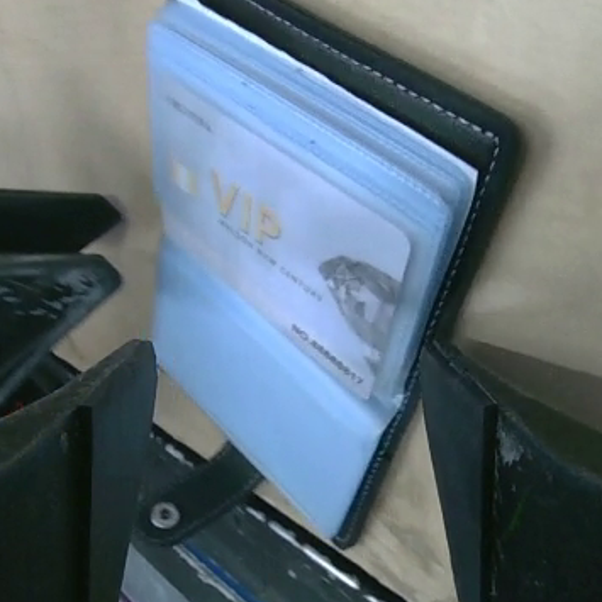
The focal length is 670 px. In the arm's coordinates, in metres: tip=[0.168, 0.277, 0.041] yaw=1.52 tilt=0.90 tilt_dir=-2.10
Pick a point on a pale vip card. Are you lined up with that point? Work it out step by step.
Pale vip card: pixel (306, 253)
Going straight down, the gripper lands at: (341, 325)
Gap right in the image ≈ -0.011 m
Gap up in the image ≈ 0.016 m
Image right, in the arm's axes = (cos(yaw), sin(yaw)) = (cos(1.52), sin(1.52)) = (0.051, 0.999)
Image up, in the arm's axes = (-sin(yaw), cos(yaw)) = (-0.999, 0.051)
Move = gap right * image right + gap up * image up = -0.011 * (0.051, 0.999) + 0.016 * (-0.999, 0.051) = (-0.017, -0.010) m
Goal = tip + move = (0.168, 0.277) + (-0.017, -0.010) = (0.151, 0.267) m
Length of the move = sqrt((-0.017)^2 + (-0.010)^2) = 0.01972 m
Lined up (within 0.02 m)? 0.01972 < 0.02, so yes
